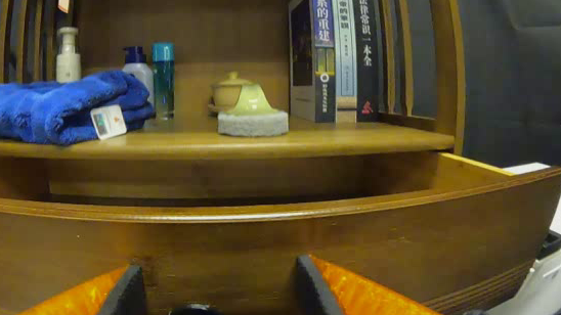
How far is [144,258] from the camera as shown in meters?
0.143

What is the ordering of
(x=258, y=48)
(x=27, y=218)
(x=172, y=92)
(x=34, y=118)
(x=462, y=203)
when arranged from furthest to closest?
(x=258, y=48), (x=172, y=92), (x=34, y=118), (x=462, y=203), (x=27, y=218)

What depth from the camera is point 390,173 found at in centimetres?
42.5

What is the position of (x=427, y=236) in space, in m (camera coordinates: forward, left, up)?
(0.174, -0.085, -0.052)

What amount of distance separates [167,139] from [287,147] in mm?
118

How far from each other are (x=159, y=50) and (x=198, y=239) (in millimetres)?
474

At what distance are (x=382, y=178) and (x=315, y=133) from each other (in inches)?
5.39

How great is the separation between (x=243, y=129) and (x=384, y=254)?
218 millimetres

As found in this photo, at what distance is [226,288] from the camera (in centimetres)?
15.4

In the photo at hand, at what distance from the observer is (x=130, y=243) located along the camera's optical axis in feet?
0.459

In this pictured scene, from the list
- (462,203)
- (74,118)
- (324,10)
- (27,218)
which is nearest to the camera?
(27,218)

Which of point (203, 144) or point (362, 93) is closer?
point (203, 144)

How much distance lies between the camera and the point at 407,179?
15.25 inches

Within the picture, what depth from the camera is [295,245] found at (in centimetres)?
15.7

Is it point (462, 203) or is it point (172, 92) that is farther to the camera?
point (172, 92)

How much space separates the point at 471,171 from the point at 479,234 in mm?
109

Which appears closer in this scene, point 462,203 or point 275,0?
point 462,203

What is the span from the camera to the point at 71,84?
0.910 ft

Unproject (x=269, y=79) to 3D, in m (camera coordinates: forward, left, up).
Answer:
(0.647, 0.018, 0.177)

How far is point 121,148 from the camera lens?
0.895 ft

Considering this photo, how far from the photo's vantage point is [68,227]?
13.2cm

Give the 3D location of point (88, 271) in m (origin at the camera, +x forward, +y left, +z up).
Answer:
(0.139, 0.092, -0.068)

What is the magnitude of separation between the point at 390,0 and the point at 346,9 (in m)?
0.072
